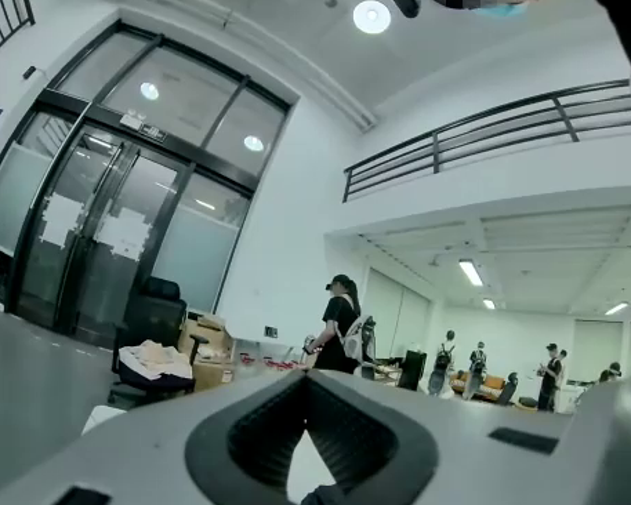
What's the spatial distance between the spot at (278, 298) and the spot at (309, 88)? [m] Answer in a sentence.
The vector from the spot at (278, 298) to the spot at (309, 88) has a length of 3.582 metres.
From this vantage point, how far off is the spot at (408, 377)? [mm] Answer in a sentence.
The camera sees the spot at (408, 377) at a depth of 4329 millimetres.
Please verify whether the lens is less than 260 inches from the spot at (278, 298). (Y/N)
Y
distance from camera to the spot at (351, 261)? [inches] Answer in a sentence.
The estimated depth of the spot at (351, 261) from the camera is 143.5 inches.
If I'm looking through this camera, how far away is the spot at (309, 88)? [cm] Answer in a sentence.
The distance from the camera to the spot at (309, 88) is 320.7 centimetres.
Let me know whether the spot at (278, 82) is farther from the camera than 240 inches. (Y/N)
N
